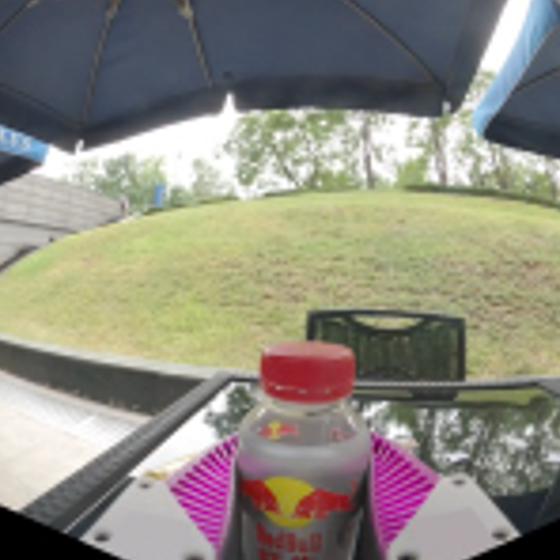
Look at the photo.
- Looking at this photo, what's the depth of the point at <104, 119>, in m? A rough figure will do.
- Roughly 1.90 m.
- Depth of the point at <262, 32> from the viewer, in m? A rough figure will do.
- Roughly 1.32 m.
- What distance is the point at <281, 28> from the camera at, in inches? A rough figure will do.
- Roughly 51 in.
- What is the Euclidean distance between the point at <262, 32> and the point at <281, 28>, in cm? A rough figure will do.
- Roughly 10 cm.
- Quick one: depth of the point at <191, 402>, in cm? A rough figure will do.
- Roughly 52 cm.
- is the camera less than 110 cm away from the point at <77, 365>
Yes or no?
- No.
